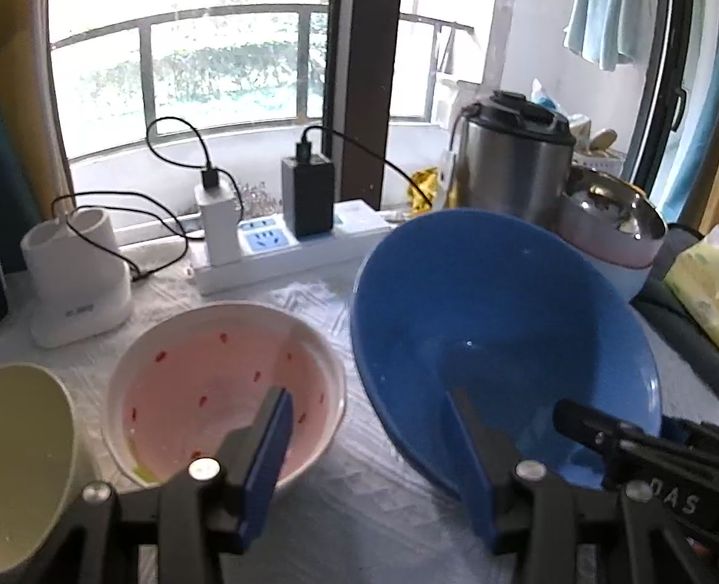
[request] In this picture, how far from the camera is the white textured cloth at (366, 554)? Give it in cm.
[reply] About 15.3 cm.
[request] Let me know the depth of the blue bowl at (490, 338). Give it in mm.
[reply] About 208 mm.
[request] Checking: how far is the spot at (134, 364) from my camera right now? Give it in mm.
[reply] About 174 mm.
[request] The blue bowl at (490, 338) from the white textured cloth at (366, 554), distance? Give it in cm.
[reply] About 13.6 cm.
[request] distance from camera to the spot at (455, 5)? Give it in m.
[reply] About 1.622 m.
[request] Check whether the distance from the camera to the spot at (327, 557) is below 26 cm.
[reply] Yes.
